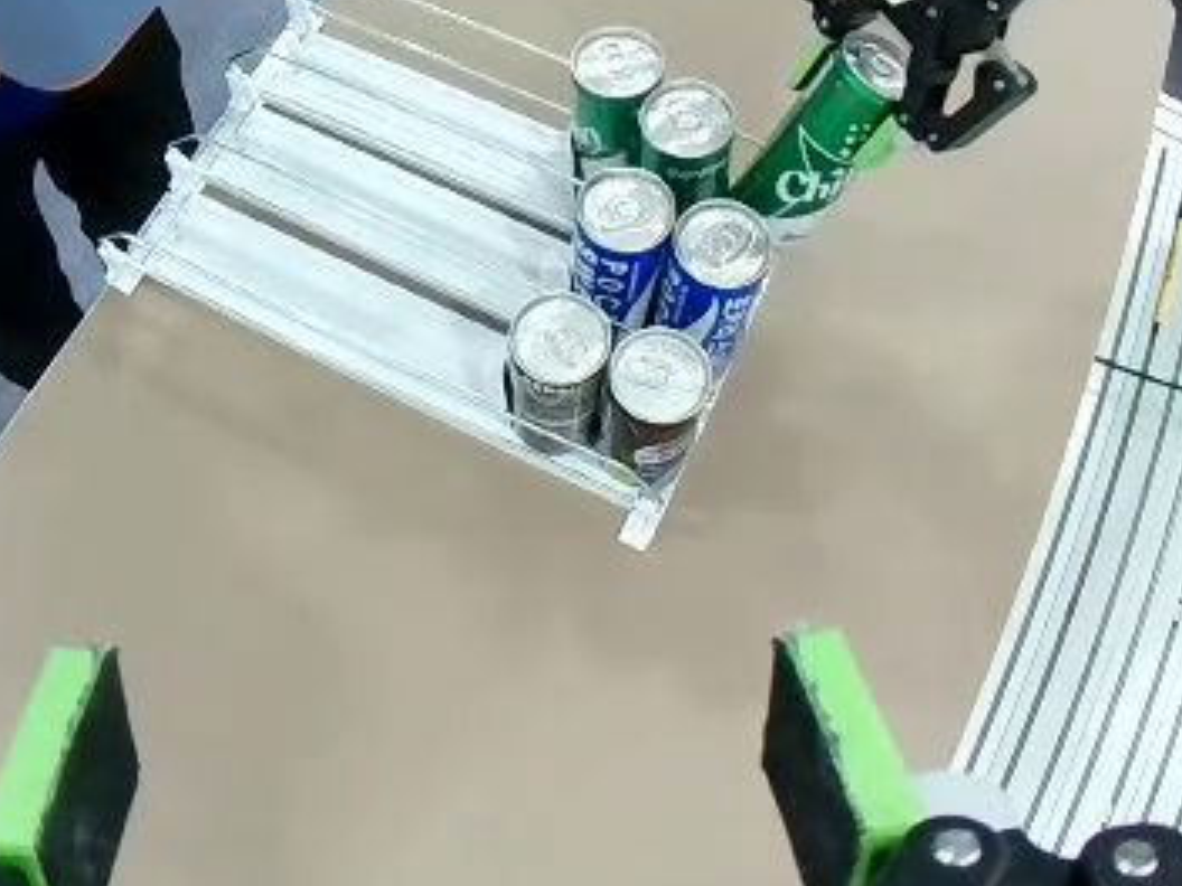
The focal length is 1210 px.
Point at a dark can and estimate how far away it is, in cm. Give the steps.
Location: (659, 374)
Opposite edges: (606, 407), (703, 407)
Apparent span = 703 - 606 = 97 px
Physical span ≈ 4.8 cm
Distance = focal length * physical span / apparent span = 1210 * 4.8 / 97 = 59.9 cm
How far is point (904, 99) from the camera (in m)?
0.569
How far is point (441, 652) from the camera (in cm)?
65.8
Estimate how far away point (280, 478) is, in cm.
70.5
